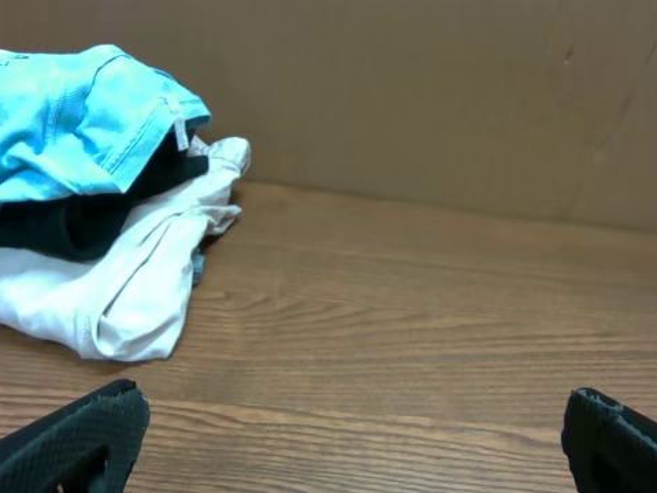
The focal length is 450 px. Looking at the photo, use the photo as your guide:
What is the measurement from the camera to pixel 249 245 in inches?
18.70

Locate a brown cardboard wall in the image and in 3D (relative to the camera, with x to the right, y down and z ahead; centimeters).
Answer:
[464,96], at (16.8, -18.5, 53.9)

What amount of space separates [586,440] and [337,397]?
24.2 centimetres

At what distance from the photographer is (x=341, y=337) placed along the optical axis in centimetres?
36.6

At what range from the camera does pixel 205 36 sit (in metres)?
0.518

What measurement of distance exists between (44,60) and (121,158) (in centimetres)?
9.2

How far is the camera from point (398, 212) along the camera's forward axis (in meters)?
0.590

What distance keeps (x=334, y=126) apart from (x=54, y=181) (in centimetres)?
35.0

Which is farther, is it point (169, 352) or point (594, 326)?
point (594, 326)

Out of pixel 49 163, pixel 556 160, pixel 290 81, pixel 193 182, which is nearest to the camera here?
pixel 49 163

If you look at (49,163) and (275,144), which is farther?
(275,144)

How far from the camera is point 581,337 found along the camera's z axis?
40.2 centimetres

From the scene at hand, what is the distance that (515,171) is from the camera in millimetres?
595

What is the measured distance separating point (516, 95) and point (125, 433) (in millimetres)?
567

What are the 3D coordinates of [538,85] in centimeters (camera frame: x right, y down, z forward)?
(25.7, -19.7, 52.6)

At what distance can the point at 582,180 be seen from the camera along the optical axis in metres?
0.597

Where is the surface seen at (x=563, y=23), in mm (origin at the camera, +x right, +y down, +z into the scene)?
(266, -252, 485)

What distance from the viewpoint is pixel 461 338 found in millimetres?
381
